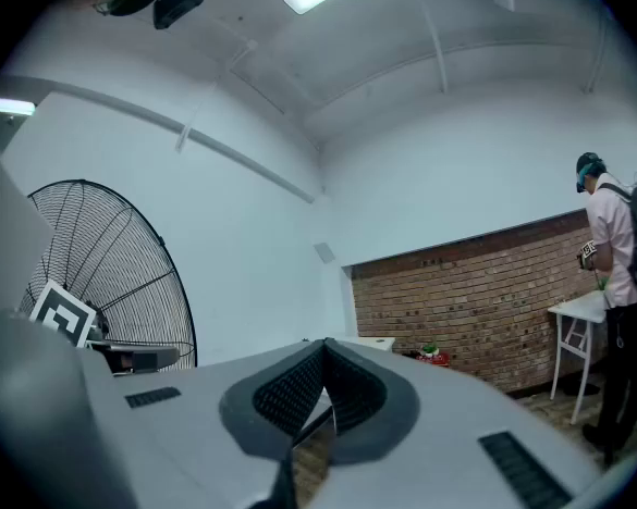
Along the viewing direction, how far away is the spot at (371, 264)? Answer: Approx. 1491 mm.
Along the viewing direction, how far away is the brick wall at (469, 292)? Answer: Approx. 955 mm.
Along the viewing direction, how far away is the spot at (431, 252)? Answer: Approx. 1182 mm.
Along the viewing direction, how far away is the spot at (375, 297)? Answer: Approx. 1420 mm.
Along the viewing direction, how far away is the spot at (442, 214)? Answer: Approx. 1039 mm.
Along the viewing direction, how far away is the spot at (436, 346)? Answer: Approx. 1011 mm.
